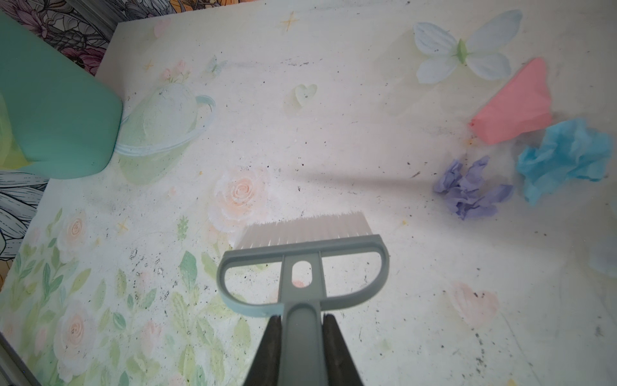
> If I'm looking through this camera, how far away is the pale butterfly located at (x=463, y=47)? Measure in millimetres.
The camera is 245 millimetres from the pale butterfly located at (x=463, y=47).
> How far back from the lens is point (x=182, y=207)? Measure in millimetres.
Looks like 339 millimetres.
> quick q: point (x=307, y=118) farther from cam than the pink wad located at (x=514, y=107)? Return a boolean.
True
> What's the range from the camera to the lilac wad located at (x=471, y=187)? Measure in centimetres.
The camera is 18.8 centimetres from the lilac wad located at (x=471, y=187).
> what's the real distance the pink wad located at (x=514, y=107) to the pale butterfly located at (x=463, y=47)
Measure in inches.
Roughly 3.5 inches in a straight line.
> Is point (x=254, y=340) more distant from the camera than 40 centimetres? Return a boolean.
False
